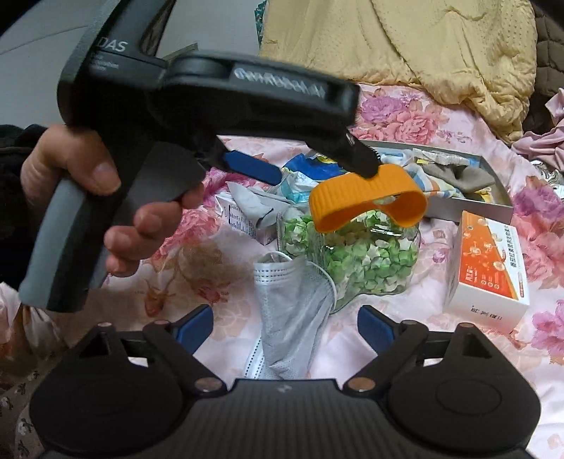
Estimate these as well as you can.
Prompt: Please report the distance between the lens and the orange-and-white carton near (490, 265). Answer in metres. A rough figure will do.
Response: 0.18 m.

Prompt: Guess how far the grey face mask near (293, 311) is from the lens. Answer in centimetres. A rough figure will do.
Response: 15 cm.

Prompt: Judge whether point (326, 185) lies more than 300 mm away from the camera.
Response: No.

